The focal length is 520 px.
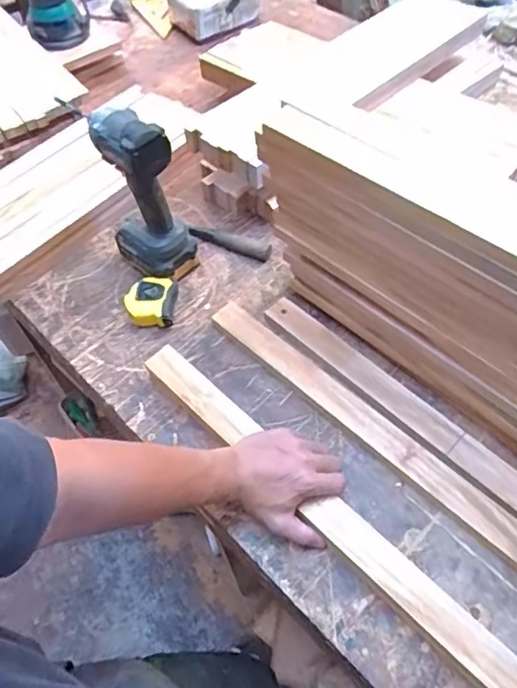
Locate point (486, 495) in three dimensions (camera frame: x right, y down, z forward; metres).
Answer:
(0.259, 0.172, 0.592)

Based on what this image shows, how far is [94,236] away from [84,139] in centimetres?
18.5

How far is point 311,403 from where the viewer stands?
26.33 inches

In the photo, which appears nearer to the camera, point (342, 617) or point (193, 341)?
point (342, 617)

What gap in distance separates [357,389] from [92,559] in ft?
3.509

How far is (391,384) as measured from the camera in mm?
687

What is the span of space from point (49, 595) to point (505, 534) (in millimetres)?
1224

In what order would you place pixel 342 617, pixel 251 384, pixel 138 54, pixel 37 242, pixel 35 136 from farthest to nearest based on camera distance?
pixel 138 54 > pixel 35 136 > pixel 37 242 > pixel 251 384 > pixel 342 617

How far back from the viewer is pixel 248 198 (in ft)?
2.810

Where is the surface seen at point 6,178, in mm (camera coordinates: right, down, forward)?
(-412, -271, 866)

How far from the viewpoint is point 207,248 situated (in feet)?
2.772

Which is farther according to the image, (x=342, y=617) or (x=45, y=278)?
(x=45, y=278)

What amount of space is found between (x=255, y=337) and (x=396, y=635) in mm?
378

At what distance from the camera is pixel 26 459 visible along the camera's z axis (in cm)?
30.9

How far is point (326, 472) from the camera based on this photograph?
566 mm

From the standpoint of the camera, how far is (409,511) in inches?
23.16

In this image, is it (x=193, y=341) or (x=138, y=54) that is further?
(x=138, y=54)

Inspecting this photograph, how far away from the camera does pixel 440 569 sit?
0.559 meters

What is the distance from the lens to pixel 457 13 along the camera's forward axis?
0.995m

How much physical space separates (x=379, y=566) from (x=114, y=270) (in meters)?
0.574

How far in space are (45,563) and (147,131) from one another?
122.5cm

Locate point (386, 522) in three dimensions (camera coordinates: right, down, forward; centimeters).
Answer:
(14.3, 20.0, 58.4)

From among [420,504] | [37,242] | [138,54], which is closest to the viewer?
[420,504]
